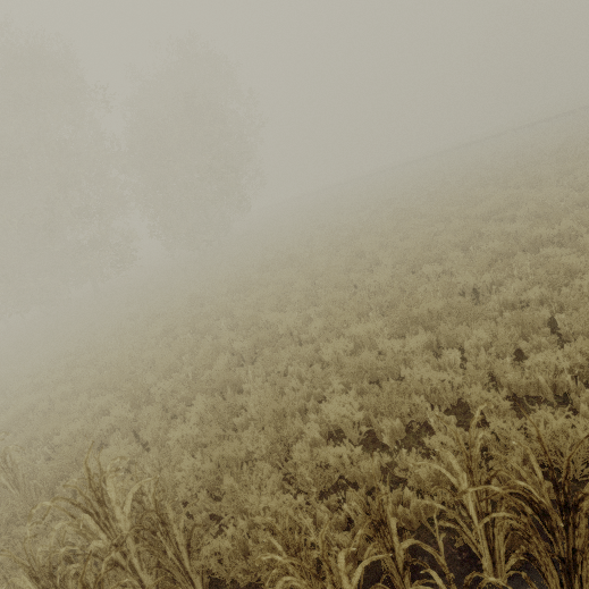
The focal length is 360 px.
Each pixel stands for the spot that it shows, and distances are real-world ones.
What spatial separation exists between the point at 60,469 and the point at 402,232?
13.0 meters

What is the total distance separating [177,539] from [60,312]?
2584 cm

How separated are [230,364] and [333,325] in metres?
2.64

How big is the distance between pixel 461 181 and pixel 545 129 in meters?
13.1

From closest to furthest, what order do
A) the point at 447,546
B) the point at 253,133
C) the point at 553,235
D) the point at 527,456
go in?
the point at 447,546, the point at 527,456, the point at 553,235, the point at 253,133

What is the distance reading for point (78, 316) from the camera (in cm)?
2157

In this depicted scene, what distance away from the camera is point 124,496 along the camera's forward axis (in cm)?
448

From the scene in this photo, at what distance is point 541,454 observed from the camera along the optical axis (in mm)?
4273

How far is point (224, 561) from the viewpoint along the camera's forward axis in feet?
13.4

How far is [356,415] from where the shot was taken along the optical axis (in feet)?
17.0

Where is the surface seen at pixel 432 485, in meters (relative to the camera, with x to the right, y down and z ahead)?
(1.56, 2.16, 4.41)

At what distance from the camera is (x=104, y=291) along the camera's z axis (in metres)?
26.8

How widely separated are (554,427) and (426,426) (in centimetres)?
167

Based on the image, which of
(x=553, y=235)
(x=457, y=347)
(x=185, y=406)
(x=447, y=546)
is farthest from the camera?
(x=553, y=235)

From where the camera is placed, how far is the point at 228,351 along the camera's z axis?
956 cm

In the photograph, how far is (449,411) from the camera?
549 centimetres

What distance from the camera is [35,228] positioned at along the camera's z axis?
844 inches

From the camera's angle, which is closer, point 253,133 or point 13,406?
point 13,406

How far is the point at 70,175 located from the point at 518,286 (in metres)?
23.9

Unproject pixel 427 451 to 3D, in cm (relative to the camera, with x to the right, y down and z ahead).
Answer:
(170, 201, 498)

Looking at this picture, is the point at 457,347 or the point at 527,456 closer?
the point at 527,456

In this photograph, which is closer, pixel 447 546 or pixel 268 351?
pixel 447 546
